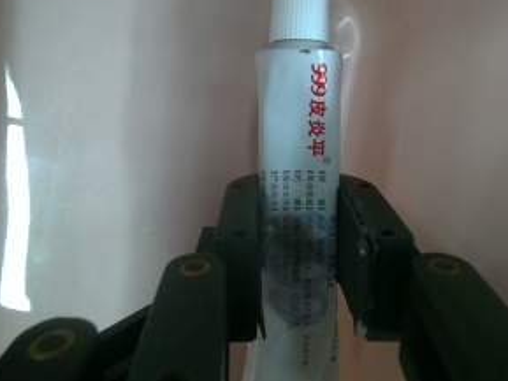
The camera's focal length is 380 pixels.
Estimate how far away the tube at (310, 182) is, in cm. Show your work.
Physical span ~ 2.0 cm
Edges: (261, 182), (338, 183)
Span in the image = sqrt((338 - 261)**2 + (183 - 182)**2) = 77 px
Distance = focal length * physical span / span in the image = 380 * 2.0 / 77 = 9.9 cm
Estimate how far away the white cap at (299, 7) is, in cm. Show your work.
Physical span ~ 1.4 cm
Edges: (273, 7), (327, 7)
Span in the image = 327 - 273 = 54 px
Distance = focal length * physical span / span in the image = 380 * 1.4 / 54 = 9.9 cm
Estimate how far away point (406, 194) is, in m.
0.129
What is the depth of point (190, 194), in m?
0.144
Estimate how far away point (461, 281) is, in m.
0.067
